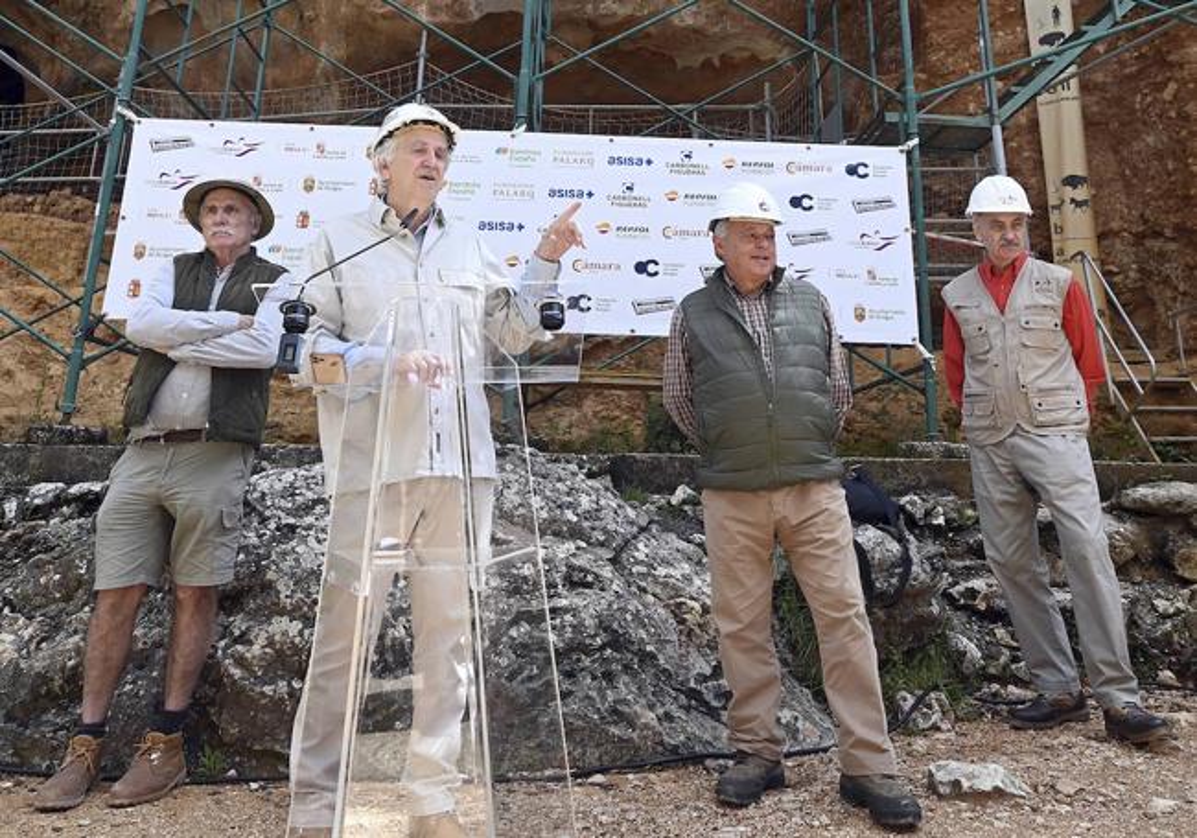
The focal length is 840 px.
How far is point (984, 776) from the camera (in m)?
2.641
